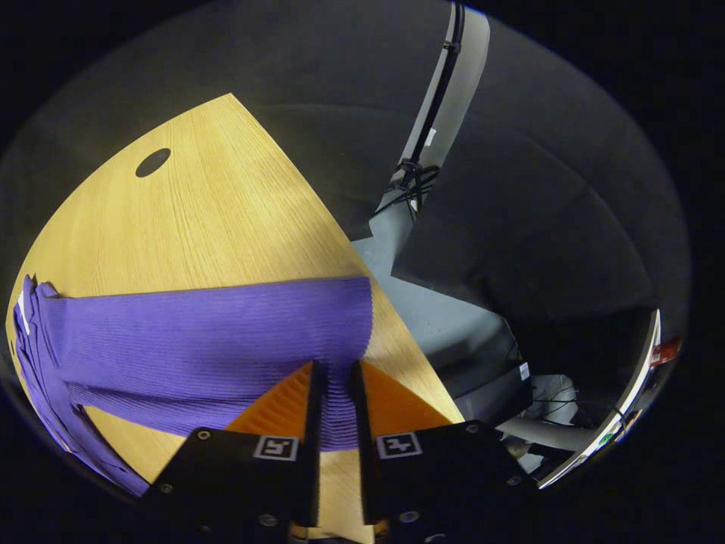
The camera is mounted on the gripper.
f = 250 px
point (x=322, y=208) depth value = 17.2 cm.
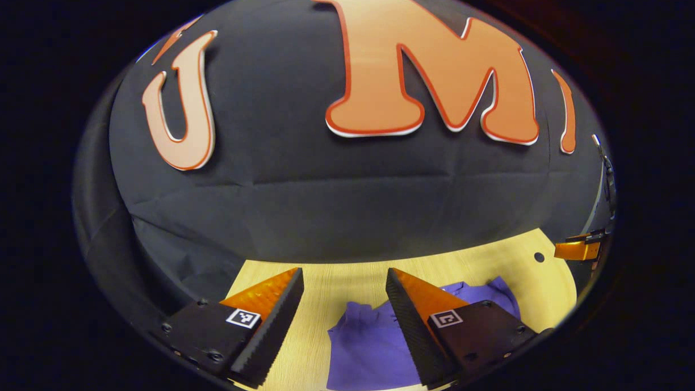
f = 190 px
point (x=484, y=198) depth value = 27.3 cm.
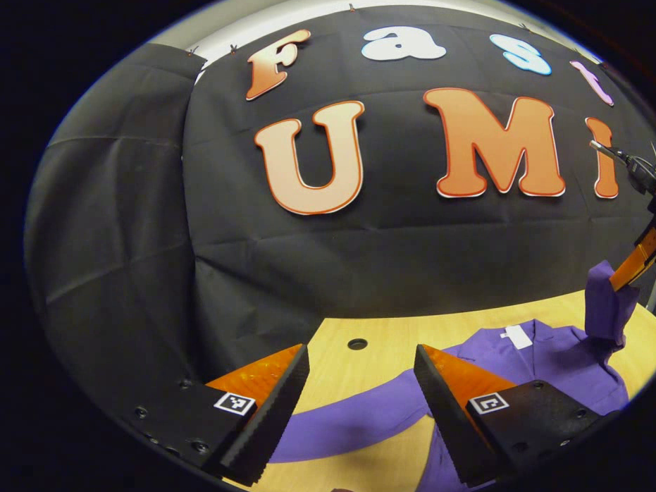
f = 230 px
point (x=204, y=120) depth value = 34.9 cm.
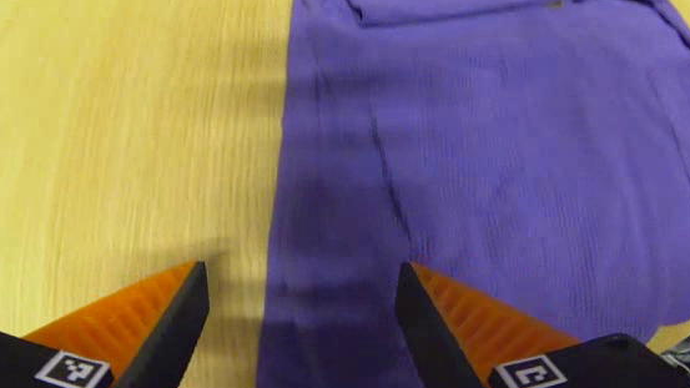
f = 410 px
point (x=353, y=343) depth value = 19.5 cm.
